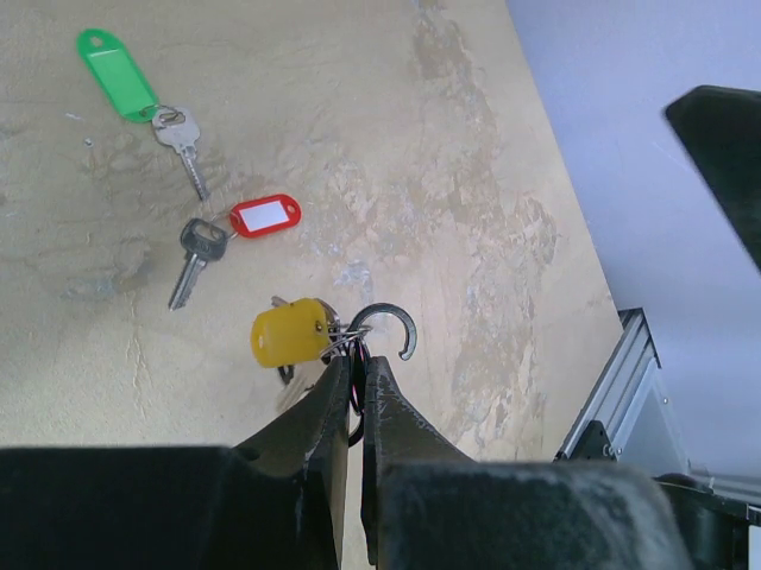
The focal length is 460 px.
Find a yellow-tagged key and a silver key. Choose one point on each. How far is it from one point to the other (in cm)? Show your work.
Yellow-tagged key: at (289, 333), depth ~ 15.2 cm
Silver key: at (205, 240), depth ~ 25.8 cm
Gap in the image plane ~ 8.1 cm
Depth gap = 25.8 - 15.2 = 10.6 cm
Total distance = sqrt(gap in the image plane**2 + depth gap**2) = sqrt(8.1**2 + 10.6**2) = 13.3 cm
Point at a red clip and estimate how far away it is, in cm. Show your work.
Pixel: (255, 219)
Opposite edges: (261, 199), (270, 233)
Apparent size = sqrt((270 - 261)**2 + (233 - 199)**2) = 35 px
Real size ~ 2.2 cm
Distance = focal length * real size / apparent size = 460 * 2.2 / 35 = 28.9 cm
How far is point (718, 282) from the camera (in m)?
0.543
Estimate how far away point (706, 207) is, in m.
0.505
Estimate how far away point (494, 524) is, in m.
0.029
